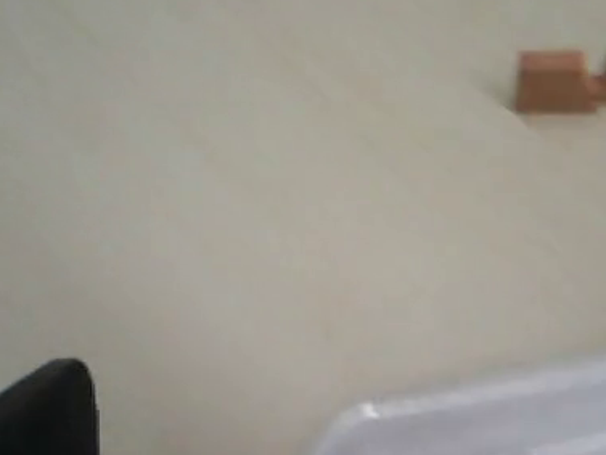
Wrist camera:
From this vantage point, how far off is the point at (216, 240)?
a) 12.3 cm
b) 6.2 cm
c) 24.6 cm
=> c) 24.6 cm
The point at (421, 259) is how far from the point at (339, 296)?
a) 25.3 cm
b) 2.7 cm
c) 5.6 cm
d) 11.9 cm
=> b) 2.7 cm
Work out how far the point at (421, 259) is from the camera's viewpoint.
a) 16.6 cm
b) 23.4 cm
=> b) 23.4 cm
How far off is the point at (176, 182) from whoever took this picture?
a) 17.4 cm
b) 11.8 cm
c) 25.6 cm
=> c) 25.6 cm
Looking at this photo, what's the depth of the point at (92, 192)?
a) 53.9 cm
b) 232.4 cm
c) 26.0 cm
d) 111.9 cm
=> c) 26.0 cm
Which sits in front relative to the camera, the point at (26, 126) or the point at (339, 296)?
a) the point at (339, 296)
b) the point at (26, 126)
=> a) the point at (339, 296)
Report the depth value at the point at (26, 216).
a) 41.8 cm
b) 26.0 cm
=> b) 26.0 cm
